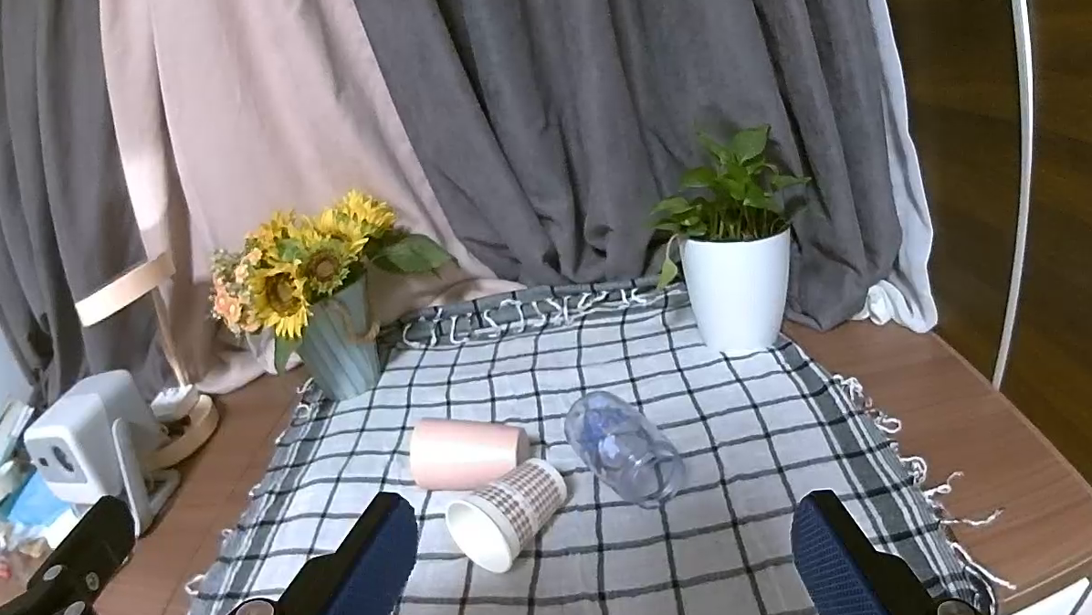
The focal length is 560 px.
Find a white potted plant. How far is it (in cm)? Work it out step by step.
Location: (729, 220)
Edge pixels: (704, 341), (742, 130)
Apparent span = √((742 − 704)² + (341 − 130)²) = 214 px
Real span ≈ 27.5 cm
Distance = focal length × real span / apparent span = 560 × 27.5 / 214 = 72.0 cm
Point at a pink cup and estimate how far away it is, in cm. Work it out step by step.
Location: (456, 455)
Edge pixels: (410, 455), (528, 455)
Apparent span = 528 − 410 = 118 px
Real span ≈ 11.5 cm
Distance = focal length × real span / apparent span = 560 × 11.5 / 118 = 54.6 cm
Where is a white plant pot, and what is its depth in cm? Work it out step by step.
Location: (734, 282)
Edge pixels: (690, 300), (786, 289)
Apparent span = √((786 − 690)² + (300 − 289)²) = 97 px
Real span ≈ 12.0 cm
Distance = focal length × real span / apparent span = 560 × 12.0 / 97 = 69.3 cm
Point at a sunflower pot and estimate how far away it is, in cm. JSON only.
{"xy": [339, 344], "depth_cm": 70.6}
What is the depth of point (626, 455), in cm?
47.1
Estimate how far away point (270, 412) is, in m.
0.76
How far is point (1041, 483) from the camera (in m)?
0.41
